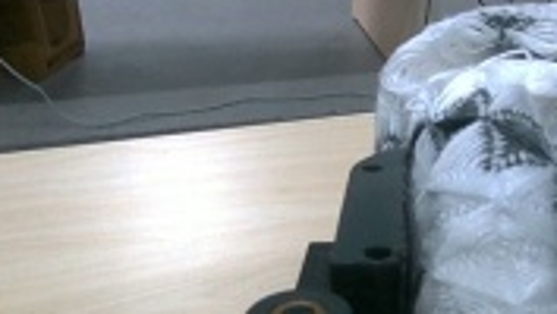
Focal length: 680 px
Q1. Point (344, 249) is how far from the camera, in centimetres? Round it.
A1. Somewhere near 8 cm.

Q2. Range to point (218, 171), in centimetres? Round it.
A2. Approximately 48 cm.

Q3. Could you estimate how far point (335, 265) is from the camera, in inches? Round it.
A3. Maybe 3 in.

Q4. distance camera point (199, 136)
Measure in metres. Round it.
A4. Maybe 0.52 m.

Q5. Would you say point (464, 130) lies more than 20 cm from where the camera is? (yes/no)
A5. no

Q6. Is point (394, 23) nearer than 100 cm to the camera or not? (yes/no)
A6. no

